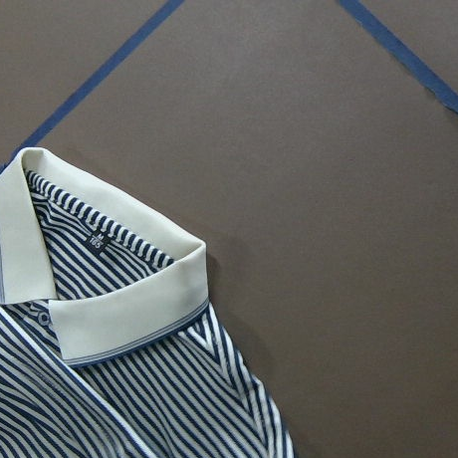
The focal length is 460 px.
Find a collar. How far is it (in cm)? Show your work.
Location: (106, 326)
Edge pixels: (51, 318), (131, 196)
Size in the image = sqrt((131 - 51)^2 + (318 - 196)^2) = 146 px
Actual size: about 9.9 cm
Depth = focal length * actual size / size in the image = 460 * 9.9 / 146 = 31.2 cm
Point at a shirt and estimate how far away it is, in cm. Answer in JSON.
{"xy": [93, 363], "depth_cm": 30.5}
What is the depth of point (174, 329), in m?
0.29
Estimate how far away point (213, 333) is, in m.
0.29
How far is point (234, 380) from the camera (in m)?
0.28
